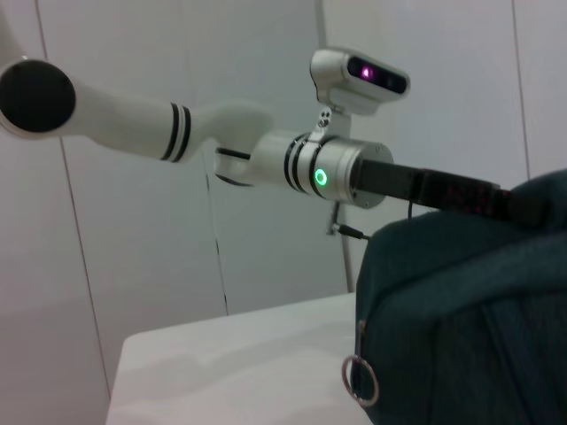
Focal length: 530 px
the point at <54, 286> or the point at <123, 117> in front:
the point at <123, 117>
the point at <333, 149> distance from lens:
1.6 feet
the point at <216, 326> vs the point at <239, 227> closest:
the point at <216, 326>
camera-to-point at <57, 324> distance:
5.4 feet
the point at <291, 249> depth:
5.4 feet
